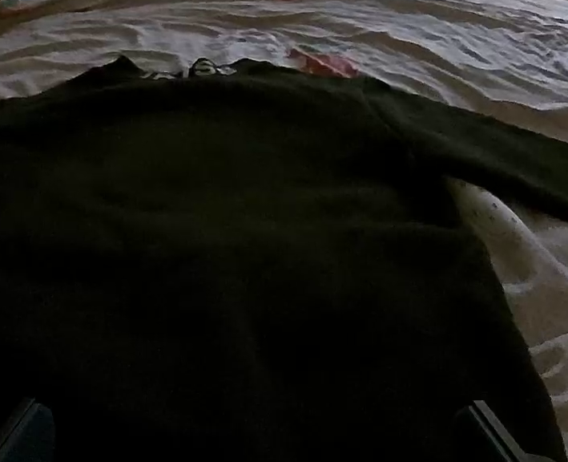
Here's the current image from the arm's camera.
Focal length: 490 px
Prompt: Identify the one closer to the camera: the point at 28,321 or the point at 119,120.
Options: the point at 119,120 | the point at 28,321
Response: the point at 28,321

Prompt: Which one is closer to the lens, the point at 6,173 or the point at 271,256, in this image?
Options: the point at 271,256 | the point at 6,173
Response: the point at 271,256

Prompt: Estimate how far from the lens the point at 211,17 is.
Options: 125.0 cm | 61.3 cm
Response: 61.3 cm

